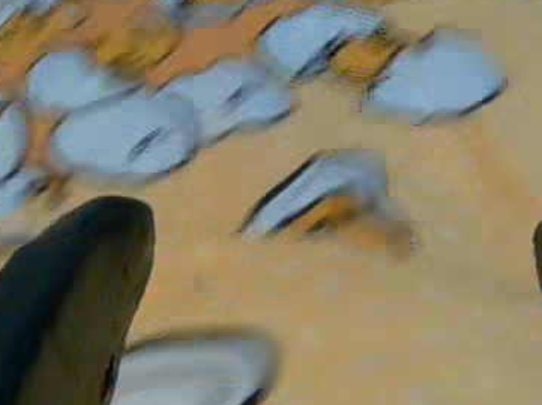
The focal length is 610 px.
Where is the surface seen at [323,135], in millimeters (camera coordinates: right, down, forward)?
(38, -48, 433)

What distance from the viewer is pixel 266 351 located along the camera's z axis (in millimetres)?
258

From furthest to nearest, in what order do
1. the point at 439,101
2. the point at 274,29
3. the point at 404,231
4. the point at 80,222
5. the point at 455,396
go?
1. the point at 274,29
2. the point at 439,101
3. the point at 404,231
4. the point at 455,396
5. the point at 80,222

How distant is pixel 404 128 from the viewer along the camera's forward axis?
42.8 cm

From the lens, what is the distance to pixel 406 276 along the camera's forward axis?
0.926ft

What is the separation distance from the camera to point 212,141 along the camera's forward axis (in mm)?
449

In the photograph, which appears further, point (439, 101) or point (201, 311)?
point (439, 101)

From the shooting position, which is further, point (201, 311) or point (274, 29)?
point (274, 29)

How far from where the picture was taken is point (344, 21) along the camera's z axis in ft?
1.873

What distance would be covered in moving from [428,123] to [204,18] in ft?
1.009

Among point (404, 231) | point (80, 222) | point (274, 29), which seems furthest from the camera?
point (274, 29)

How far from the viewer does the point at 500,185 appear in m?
0.369

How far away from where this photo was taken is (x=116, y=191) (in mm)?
422

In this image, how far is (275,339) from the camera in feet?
0.861

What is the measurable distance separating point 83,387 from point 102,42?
0.603m

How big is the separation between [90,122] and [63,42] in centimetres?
19.7

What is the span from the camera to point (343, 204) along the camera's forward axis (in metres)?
0.370

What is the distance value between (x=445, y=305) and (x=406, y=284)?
0.066 feet

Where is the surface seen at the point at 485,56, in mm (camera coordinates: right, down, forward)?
(176, -120, 487)

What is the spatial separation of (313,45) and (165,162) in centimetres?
19.2

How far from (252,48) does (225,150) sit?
0.534 ft

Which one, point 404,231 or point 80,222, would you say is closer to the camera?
point 80,222

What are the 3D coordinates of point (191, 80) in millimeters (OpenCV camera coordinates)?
(-69, -107, 533)
